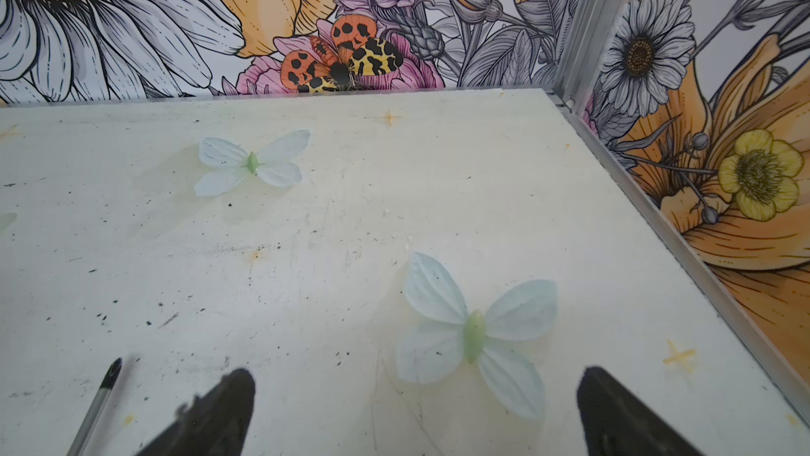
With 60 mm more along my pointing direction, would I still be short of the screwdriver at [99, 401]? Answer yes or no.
no
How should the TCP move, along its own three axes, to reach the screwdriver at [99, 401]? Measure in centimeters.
left 16.7, then down 8.3, then forward 4.9
